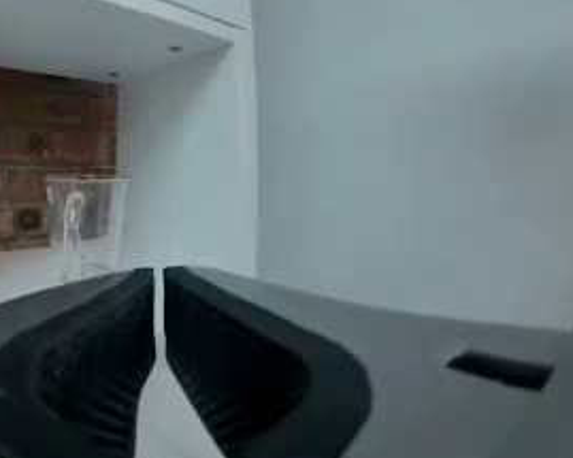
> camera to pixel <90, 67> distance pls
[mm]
Approximately 287 millimetres.
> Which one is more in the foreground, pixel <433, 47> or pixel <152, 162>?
Going with pixel <152, 162>.
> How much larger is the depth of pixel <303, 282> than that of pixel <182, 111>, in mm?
It's 378 millimetres farther away.
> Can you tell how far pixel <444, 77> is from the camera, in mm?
Looks like 493 millimetres.
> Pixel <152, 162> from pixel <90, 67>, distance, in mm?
Close to 142 millimetres.
